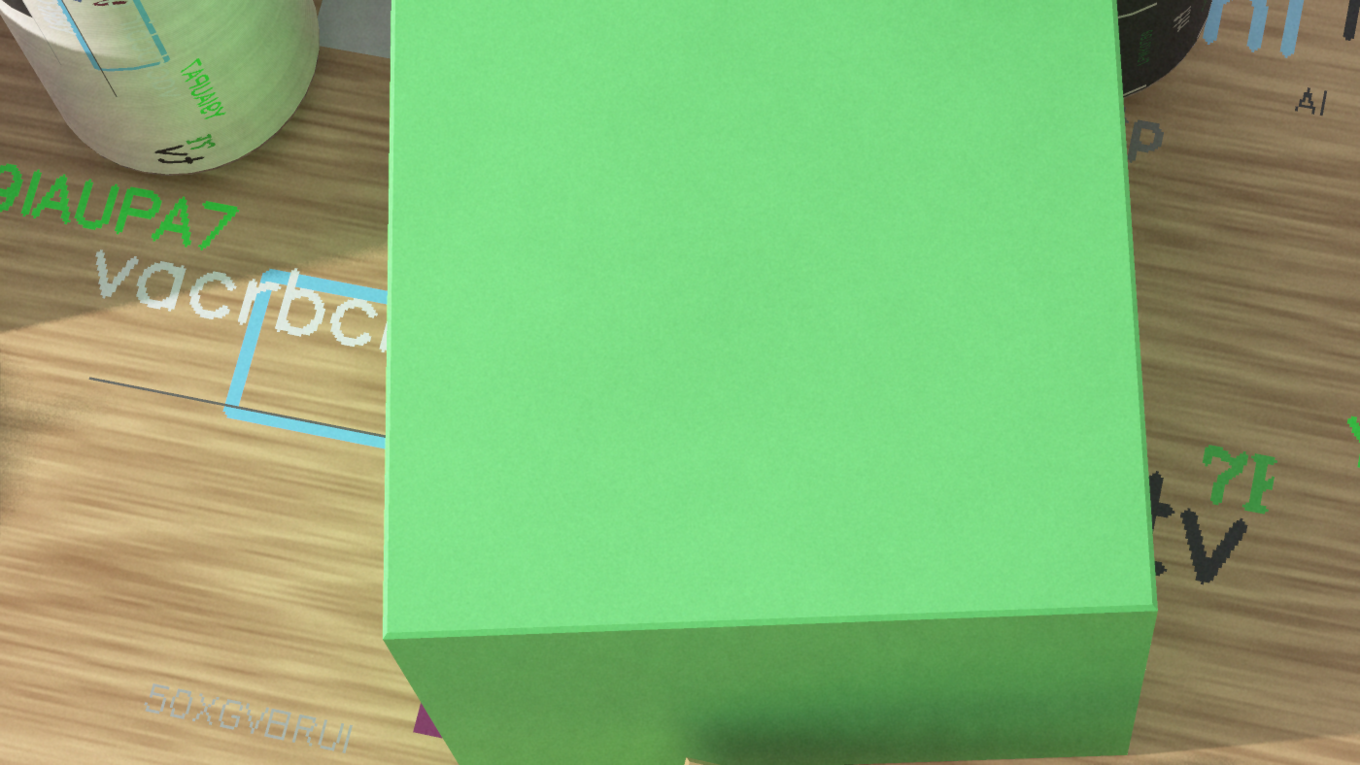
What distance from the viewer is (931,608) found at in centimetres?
50.1

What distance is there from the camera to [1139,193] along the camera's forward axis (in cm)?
62.3

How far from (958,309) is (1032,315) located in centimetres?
1.1

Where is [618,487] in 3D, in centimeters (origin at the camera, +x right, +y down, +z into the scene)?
(-0.9, 1.6, 51.1)

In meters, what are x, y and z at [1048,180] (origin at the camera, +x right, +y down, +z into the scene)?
(0.058, -0.032, 0.523)

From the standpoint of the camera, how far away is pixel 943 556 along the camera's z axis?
50.4 cm

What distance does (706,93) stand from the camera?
0.53 meters

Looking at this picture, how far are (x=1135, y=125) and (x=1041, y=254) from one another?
0.12 metres

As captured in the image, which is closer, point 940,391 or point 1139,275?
point 940,391

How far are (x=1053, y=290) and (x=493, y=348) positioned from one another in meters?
0.09

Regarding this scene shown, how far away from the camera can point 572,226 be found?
0.53 meters

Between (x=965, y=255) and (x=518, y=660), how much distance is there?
0.307 ft

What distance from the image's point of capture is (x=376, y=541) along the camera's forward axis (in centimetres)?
61.2

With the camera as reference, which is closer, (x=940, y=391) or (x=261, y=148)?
(x=940, y=391)

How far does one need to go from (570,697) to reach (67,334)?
145mm

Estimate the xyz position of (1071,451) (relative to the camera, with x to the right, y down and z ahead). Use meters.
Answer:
(0.059, 0.011, 0.508)

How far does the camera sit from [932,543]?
50.5 cm

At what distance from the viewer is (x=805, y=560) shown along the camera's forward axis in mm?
505

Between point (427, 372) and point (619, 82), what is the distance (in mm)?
57

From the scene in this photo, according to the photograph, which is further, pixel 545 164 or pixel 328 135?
pixel 328 135

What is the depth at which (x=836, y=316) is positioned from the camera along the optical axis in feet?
1.70
